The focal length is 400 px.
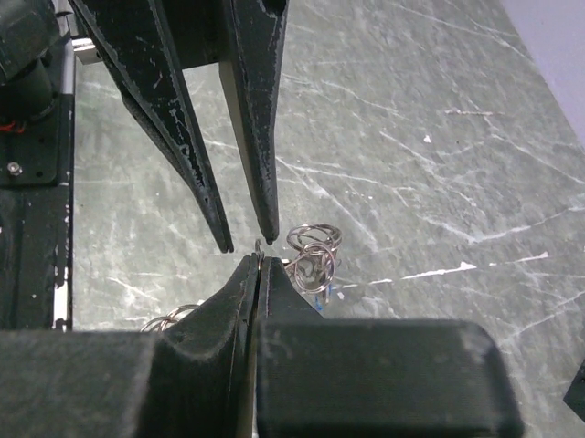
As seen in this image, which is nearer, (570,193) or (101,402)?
(101,402)

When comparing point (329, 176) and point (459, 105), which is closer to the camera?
point (329, 176)

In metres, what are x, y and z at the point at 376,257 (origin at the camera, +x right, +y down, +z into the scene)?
(0.092, 0.043, 0.443)

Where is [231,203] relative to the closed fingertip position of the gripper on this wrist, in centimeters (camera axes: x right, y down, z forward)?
(-5.5, -3.4, 27.8)

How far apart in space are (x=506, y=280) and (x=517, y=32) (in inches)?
19.02

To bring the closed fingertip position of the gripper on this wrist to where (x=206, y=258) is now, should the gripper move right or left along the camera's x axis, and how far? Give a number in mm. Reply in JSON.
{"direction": "left", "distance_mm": 76}

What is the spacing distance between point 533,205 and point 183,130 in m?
0.55

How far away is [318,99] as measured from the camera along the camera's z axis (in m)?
0.52

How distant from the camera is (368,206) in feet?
1.54

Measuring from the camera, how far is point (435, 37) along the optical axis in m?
0.64

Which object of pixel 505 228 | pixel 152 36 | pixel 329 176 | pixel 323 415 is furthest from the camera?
pixel 505 228

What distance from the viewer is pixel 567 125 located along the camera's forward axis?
62.6cm

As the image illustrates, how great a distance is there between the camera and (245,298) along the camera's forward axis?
100 millimetres

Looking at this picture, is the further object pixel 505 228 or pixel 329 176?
pixel 505 228

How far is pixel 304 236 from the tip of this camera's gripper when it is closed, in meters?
0.28

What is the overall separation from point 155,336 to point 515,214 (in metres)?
0.57

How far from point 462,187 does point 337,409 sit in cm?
53.6

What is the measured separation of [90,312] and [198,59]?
28.0 cm

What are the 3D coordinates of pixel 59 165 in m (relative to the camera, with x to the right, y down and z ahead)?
(-0.237, -0.054, 0.394)

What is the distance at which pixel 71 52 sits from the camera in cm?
45.0

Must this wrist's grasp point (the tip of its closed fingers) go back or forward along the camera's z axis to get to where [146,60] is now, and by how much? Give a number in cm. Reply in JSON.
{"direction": "back", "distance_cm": 4.2}

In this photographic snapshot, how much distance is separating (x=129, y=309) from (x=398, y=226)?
0.998 ft

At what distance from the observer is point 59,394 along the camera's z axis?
0.098ft

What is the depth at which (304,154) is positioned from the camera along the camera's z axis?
0.48m

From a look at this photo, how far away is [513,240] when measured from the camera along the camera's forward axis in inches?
19.79

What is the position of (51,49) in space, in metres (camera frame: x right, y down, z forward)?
(-0.277, -0.195, 0.442)

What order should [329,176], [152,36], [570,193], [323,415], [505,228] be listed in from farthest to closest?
[570,193] → [505,228] → [329,176] → [152,36] → [323,415]
